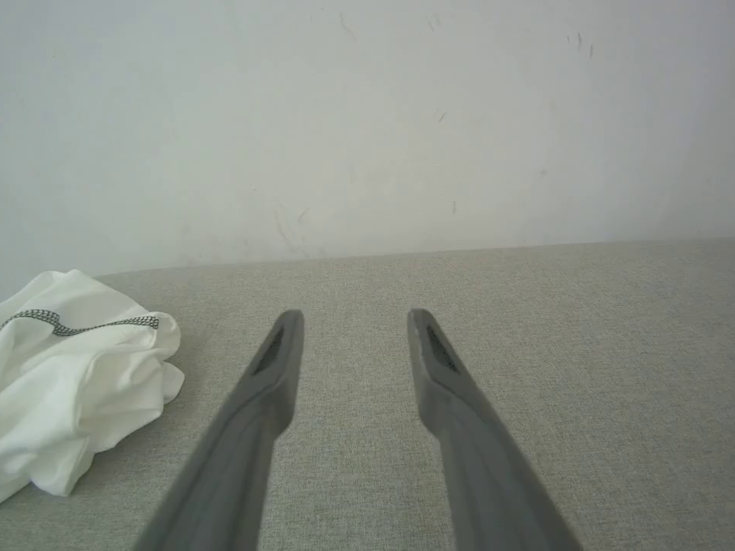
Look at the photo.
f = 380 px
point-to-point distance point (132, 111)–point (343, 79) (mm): 281
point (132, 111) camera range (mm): 498
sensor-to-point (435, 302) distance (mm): 346
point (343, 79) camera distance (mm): 486
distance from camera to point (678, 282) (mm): 359
